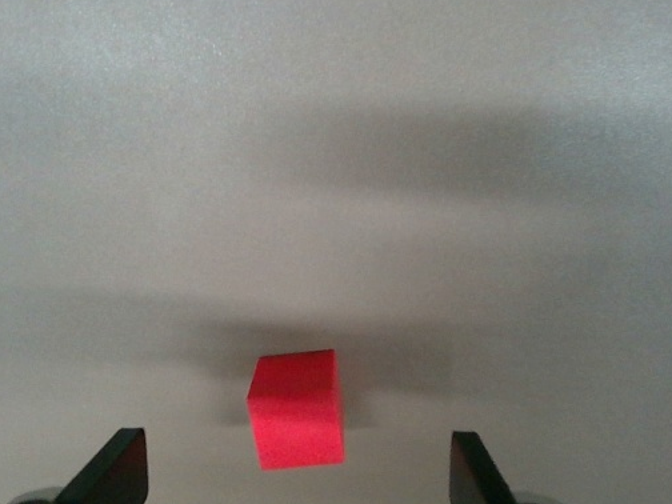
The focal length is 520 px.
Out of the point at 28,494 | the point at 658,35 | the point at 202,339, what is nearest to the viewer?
the point at 658,35

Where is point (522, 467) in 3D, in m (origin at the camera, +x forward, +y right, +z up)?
(0.237, 0.087, -0.100)

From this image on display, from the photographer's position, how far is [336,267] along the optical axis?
212 mm

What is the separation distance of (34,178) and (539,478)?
257 mm

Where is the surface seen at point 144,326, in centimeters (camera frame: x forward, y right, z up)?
(22.2, -8.3, -3.2)

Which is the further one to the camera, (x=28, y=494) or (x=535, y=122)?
(x=28, y=494)

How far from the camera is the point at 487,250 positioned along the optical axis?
20.9cm

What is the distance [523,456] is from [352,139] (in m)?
0.16

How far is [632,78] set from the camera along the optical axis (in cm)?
18.9

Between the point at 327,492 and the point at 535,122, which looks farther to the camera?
the point at 327,492

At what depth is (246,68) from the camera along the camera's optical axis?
0.629 ft

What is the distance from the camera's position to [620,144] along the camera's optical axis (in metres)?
0.20

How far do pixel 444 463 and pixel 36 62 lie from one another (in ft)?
0.78

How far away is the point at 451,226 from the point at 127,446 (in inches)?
5.45

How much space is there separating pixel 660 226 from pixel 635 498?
132 millimetres

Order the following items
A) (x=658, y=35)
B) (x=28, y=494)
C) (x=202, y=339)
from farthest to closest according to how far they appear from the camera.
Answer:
(x=28, y=494), (x=202, y=339), (x=658, y=35)

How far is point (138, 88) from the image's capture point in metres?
0.20

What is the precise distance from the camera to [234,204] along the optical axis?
0.21 m

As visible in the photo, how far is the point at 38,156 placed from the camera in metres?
0.20

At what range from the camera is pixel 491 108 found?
19.3 cm

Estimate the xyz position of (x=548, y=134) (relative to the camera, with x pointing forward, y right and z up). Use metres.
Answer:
(0.195, 0.080, 0.044)

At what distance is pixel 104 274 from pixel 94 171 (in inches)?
1.69
